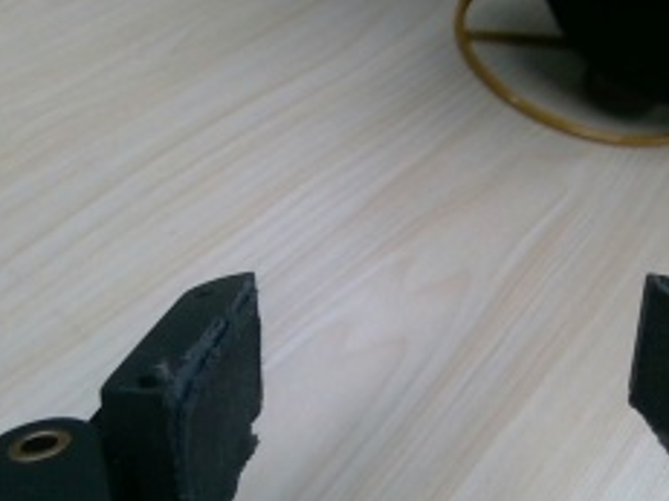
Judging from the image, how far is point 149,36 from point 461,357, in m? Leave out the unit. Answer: 0.22
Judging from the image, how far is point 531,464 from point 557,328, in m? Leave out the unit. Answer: 0.06
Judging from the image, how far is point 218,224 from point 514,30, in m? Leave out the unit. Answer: 0.21
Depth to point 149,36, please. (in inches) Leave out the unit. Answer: 13
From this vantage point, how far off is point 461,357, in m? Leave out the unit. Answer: 0.23
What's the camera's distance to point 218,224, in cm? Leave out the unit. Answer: 26
